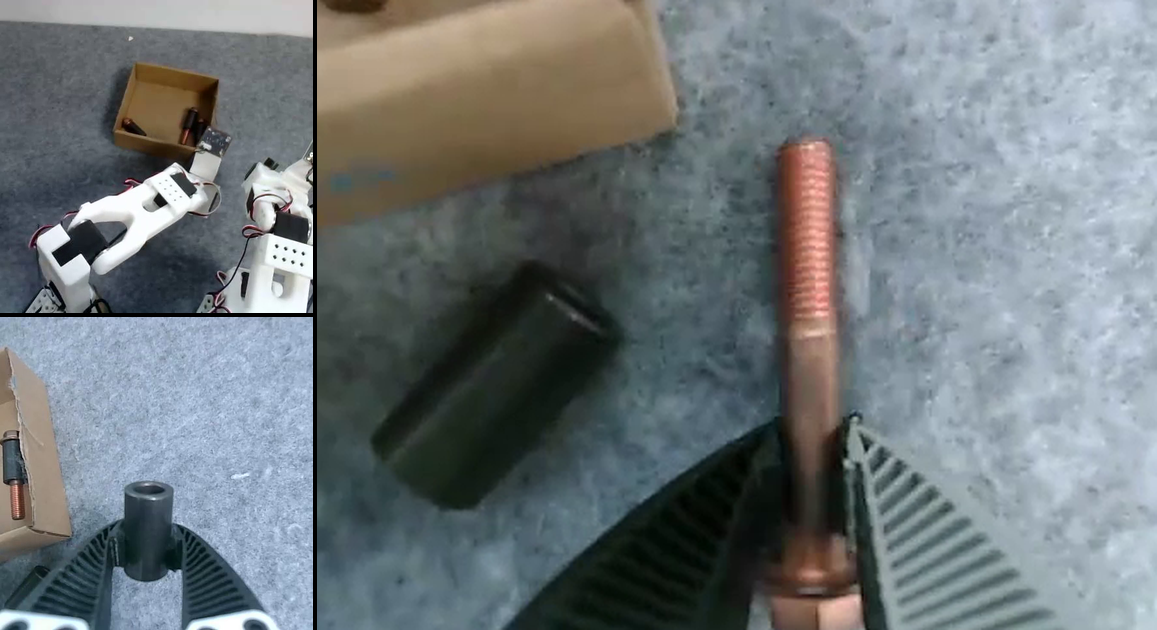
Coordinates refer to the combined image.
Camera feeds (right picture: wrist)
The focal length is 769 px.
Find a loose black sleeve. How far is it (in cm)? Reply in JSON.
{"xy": [491, 388], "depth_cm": 10.7}
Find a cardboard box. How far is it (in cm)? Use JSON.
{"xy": [459, 88], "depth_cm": 7.2}
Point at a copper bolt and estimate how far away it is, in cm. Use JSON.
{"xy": [805, 248], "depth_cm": 11.6}
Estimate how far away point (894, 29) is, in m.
0.122
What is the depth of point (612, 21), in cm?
6.9
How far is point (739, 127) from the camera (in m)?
0.121
